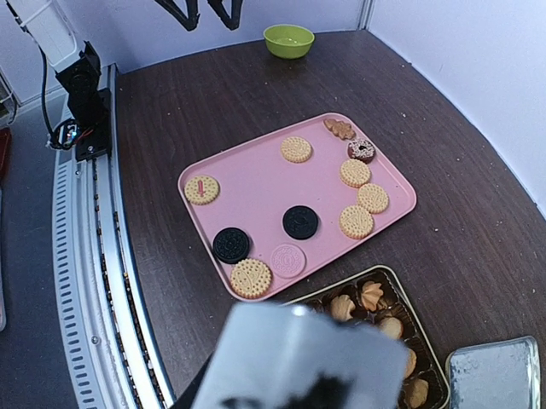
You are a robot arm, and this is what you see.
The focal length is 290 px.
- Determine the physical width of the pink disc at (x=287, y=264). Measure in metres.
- That'd be about 0.042 metres.
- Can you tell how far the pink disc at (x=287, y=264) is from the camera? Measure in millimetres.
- I'd say 346 millimetres.
